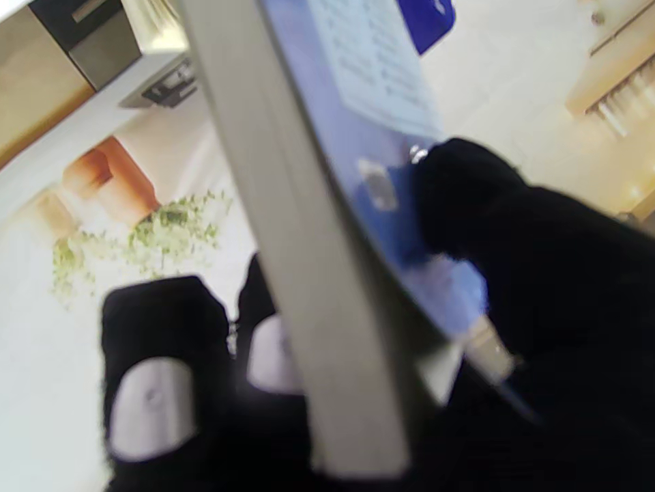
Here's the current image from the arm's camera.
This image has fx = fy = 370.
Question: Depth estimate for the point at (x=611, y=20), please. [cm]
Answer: ~57.9 centimetres

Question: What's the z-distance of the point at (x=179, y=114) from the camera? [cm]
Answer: ~49.5 centimetres

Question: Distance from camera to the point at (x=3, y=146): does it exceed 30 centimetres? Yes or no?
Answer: yes

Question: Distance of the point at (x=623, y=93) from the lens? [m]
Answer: ~0.598 metres

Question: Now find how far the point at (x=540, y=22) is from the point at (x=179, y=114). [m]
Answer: ~0.541 metres

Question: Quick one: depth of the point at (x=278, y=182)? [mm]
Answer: ~74 millimetres

